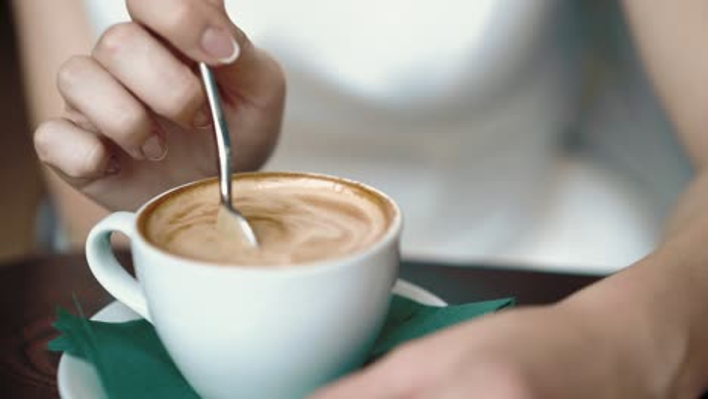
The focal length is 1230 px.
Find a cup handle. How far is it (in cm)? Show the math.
Location: (112, 265)
Edge pixels: (103, 219), (145, 319)
Span in pixels = sqrt((145 - 103)^2 + (319 - 219)^2) = 108 px
Physical span: about 3.8 cm
Distance from the camera = focal length * physical span / span in pixels = 1230 * 3.8 / 108 = 43.3 cm
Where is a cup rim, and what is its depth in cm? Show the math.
Location: (280, 268)
Edge pixels: (135, 228), (401, 228)
Span in pixels = 401 - 135 = 266 px
Physical span: about 8.7 cm
Distance from the camera = focal length * physical span / span in pixels = 1230 * 8.7 / 266 = 40.2 cm
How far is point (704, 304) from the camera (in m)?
0.41
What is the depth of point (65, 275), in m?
0.52
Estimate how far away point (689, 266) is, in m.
0.42
